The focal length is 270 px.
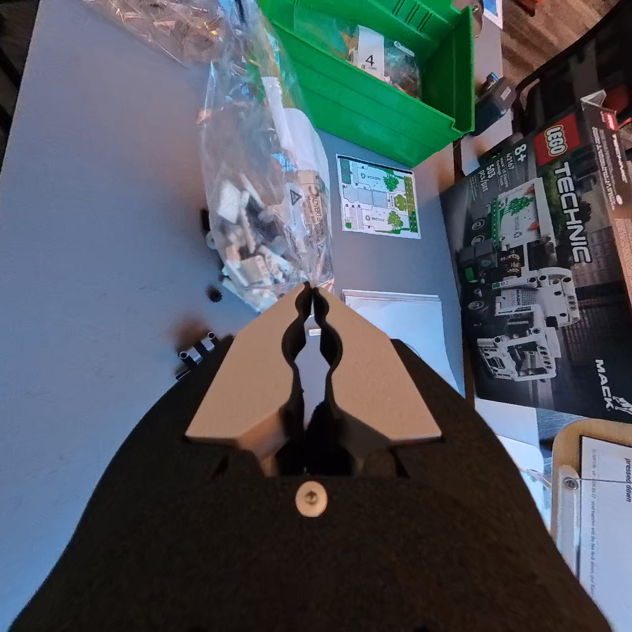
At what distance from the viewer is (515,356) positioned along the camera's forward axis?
374 millimetres

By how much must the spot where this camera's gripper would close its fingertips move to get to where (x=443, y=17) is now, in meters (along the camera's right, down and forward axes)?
(0.192, -0.433, 0.246)

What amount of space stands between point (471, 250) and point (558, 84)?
58.24 inches

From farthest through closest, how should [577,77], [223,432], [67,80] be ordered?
[577,77] → [67,80] → [223,432]

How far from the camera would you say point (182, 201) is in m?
0.301

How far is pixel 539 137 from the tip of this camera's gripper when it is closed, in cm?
38.5

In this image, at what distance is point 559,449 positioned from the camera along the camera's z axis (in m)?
0.314

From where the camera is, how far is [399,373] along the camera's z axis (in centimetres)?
8.2

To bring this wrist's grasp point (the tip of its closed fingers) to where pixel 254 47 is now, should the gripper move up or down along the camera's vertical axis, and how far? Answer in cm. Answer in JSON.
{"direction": "up", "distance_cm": 13.9}

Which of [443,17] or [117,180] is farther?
[443,17]

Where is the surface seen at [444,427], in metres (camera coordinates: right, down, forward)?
(0.032, 0.028, 0.066)

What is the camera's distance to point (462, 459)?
0.195 ft

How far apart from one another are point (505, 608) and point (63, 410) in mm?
327

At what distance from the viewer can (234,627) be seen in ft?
0.120

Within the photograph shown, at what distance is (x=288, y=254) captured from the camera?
149 millimetres

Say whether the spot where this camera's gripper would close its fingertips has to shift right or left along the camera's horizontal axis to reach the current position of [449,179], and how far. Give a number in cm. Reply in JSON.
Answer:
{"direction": "right", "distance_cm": 24.2}

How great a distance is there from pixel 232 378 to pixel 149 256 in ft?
0.867

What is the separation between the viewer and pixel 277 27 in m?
0.258

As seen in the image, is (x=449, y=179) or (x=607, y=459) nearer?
(x=607, y=459)

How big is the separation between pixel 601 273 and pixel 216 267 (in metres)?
0.426

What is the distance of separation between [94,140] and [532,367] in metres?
0.584

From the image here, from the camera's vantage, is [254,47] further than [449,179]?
No

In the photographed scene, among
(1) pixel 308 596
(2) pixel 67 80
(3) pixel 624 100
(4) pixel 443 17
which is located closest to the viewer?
(1) pixel 308 596

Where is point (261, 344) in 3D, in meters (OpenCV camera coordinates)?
(-0.019, 0.010, 0.093)

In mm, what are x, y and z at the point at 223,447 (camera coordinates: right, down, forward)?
(-22, 31, 62)

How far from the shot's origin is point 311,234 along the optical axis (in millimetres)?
149

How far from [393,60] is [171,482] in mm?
567
